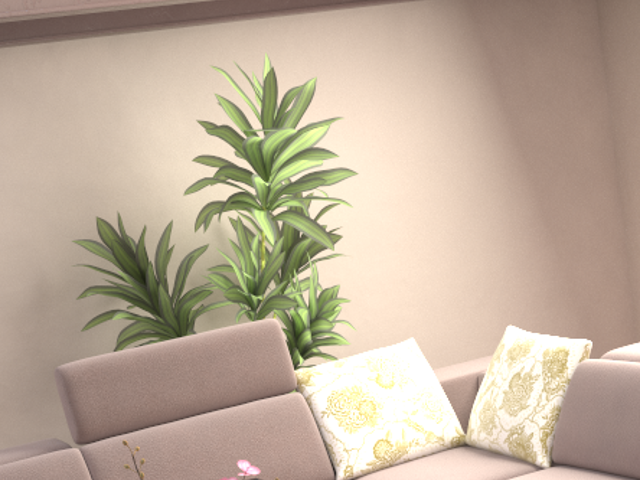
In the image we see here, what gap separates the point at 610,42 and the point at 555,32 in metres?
0.27

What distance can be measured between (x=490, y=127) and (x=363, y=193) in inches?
27.7

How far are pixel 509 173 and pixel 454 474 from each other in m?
2.17

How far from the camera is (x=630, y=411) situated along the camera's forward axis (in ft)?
12.4

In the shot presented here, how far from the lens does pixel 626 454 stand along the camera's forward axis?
3.74 m

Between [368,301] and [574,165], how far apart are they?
1237 millimetres

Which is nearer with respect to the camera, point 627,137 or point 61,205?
point 61,205

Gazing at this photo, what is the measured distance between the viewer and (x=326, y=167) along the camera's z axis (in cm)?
561

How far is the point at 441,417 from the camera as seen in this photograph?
14.8 ft

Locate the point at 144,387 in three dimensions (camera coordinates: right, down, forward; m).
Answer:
(-0.57, 0.48, 4.28)

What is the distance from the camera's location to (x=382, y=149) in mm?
5723

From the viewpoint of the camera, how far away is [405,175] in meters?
5.77

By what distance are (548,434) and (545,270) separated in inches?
79.8

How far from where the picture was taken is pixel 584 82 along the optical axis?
20.3 feet

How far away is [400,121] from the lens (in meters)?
5.76

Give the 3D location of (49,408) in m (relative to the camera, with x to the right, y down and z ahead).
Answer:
(-1.05, 0.65, 5.09)

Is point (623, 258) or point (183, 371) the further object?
point (623, 258)

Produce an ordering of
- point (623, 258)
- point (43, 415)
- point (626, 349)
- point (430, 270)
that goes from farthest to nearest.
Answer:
point (623, 258)
point (430, 270)
point (43, 415)
point (626, 349)

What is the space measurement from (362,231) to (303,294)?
15.2 inches

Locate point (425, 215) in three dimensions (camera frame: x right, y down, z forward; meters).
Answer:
(0.47, -0.10, 5.80)

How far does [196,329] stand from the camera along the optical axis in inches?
211

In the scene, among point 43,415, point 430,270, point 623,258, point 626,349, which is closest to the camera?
point 626,349

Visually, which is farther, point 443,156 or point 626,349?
point 443,156
